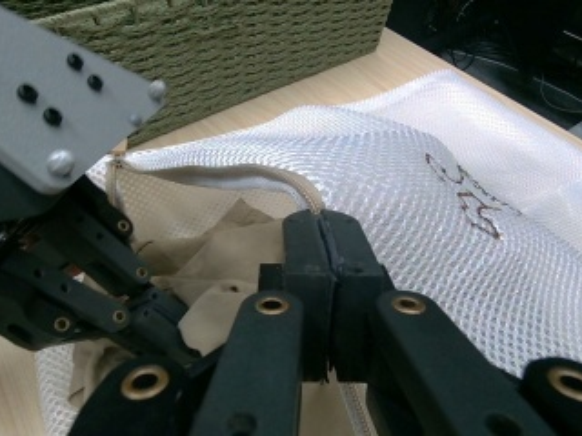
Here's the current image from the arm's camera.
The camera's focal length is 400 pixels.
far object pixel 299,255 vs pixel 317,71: Pixel 317,71
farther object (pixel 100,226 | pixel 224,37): Pixel 224,37
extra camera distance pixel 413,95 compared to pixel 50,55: 31.5cm
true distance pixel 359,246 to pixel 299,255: 1.5cm
